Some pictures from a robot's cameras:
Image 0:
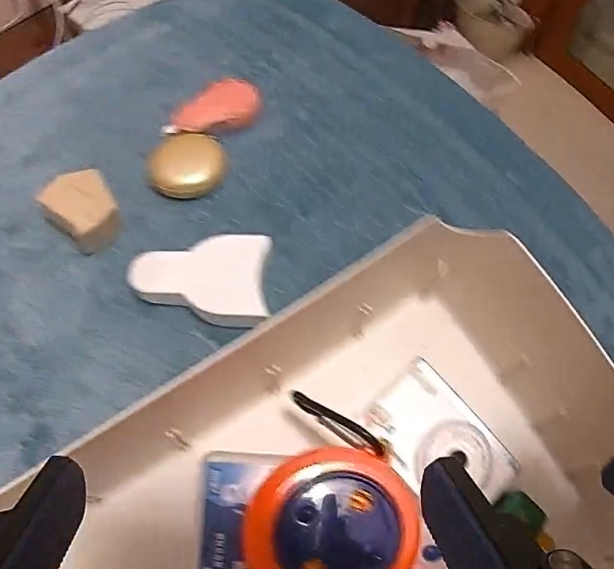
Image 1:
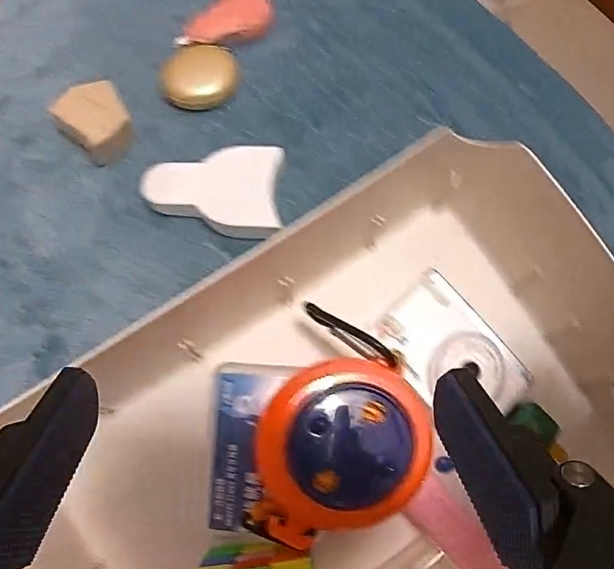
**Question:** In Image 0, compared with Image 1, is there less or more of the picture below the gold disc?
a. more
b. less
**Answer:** b

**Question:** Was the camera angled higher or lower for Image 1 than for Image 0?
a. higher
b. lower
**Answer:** b

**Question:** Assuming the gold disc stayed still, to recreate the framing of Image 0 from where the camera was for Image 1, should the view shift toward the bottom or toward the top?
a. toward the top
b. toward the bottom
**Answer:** a

